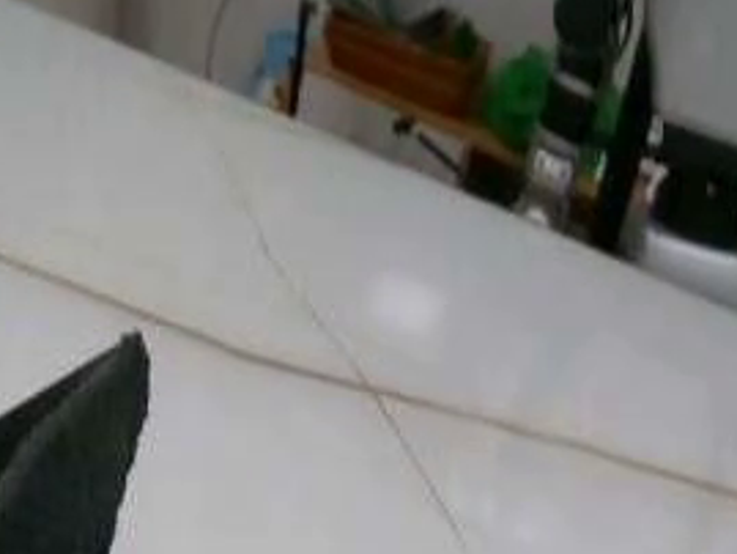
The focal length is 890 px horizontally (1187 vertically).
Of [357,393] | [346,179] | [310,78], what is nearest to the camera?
[357,393]

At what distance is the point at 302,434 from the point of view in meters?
0.51

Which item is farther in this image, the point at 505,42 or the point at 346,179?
the point at 505,42

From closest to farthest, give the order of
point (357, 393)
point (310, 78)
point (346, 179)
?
point (357, 393)
point (346, 179)
point (310, 78)

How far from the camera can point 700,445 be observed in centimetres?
58.2

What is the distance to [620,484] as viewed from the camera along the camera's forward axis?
53.2 centimetres

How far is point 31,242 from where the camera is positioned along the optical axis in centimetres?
60.0

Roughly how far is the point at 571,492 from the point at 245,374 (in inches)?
8.03

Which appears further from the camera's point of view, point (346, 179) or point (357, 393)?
point (346, 179)

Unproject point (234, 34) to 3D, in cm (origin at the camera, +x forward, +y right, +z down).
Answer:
(268.2, -38.5, -53.3)

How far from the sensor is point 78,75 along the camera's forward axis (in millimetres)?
824

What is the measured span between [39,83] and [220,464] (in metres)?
0.42

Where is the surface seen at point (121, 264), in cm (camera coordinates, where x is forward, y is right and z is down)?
(60.3, -16.2, -0.5)

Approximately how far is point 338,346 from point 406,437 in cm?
8.2

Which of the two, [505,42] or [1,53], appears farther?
[505,42]

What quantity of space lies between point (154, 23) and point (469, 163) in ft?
3.69

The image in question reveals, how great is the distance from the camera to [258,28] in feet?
8.69

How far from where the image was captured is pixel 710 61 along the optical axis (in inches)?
30.55

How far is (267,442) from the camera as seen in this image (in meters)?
0.50

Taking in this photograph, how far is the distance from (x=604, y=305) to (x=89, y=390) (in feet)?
2.10

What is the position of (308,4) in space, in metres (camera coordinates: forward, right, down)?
(1.947, -0.122, -0.438)

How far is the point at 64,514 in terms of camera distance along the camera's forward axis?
95mm

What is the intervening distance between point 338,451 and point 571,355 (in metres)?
0.22
